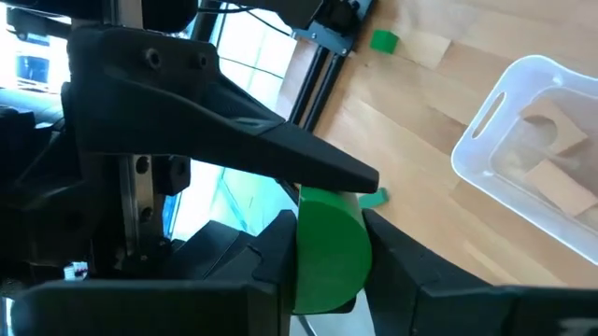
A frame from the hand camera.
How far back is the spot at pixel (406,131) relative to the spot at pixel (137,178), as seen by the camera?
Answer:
around 37.8 centimetres
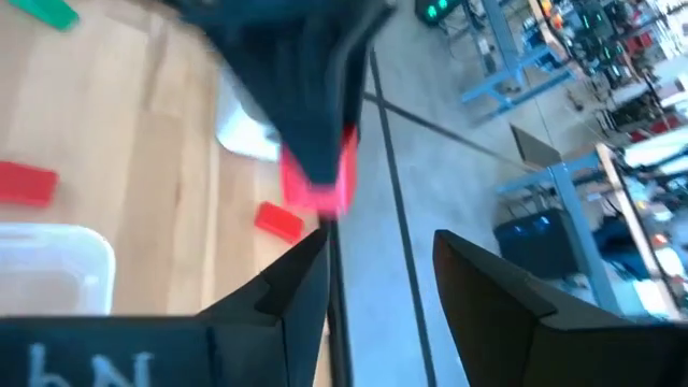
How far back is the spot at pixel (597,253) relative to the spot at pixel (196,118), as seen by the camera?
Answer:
around 180.9 centimetres
